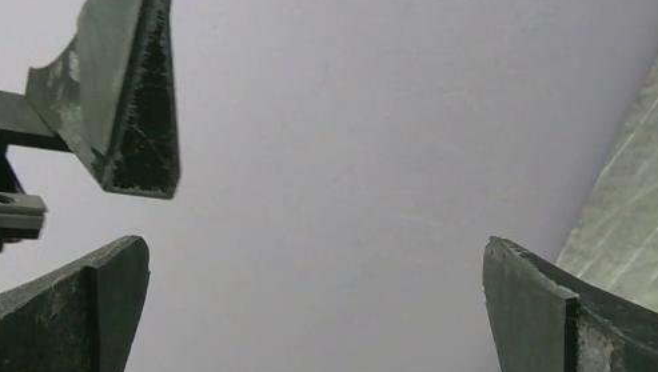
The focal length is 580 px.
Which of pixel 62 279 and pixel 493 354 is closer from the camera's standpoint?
pixel 62 279

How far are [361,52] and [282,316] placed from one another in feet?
0.91

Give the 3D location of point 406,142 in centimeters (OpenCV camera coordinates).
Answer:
(7.9, -4.5, 59.0)

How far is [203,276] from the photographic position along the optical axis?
57.7 cm

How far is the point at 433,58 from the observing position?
0.59 meters

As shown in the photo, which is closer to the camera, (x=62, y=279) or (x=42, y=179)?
(x=62, y=279)

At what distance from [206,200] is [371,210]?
0.17 metres

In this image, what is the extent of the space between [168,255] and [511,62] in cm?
40.1

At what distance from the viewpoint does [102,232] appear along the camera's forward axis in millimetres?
564

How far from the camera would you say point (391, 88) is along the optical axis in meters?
0.59

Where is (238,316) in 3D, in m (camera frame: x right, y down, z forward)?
(-0.091, 0.131, 0.582)

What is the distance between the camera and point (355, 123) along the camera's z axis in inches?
23.02

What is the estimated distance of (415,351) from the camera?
0.60m

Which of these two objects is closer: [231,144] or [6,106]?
[6,106]

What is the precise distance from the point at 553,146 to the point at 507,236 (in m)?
0.11

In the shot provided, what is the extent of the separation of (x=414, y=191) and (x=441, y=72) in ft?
0.41

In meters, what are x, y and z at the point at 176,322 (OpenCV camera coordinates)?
(-0.151, 0.135, 0.576)

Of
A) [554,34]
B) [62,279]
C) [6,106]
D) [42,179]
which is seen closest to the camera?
[62,279]

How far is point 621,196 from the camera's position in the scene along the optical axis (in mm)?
539

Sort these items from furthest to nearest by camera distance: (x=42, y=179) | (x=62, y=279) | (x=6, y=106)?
(x=42, y=179) > (x=6, y=106) > (x=62, y=279)

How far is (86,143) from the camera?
172mm

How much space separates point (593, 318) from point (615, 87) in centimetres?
59.8

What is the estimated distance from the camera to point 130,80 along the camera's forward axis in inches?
5.89
